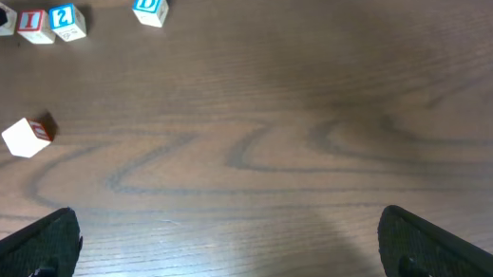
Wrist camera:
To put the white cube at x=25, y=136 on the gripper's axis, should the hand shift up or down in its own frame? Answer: Down
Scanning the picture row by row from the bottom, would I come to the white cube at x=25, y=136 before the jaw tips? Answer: No
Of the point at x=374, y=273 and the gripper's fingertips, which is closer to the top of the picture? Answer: The gripper's fingertips
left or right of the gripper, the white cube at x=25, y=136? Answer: Left
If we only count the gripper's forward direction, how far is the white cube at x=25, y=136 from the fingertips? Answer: 22.5 centimetres
